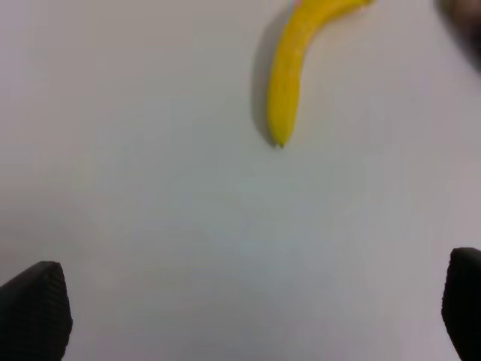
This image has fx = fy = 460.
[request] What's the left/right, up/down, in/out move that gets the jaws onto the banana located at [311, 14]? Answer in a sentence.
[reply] Head 0.064 m right, 0.044 m up and 0.351 m forward.
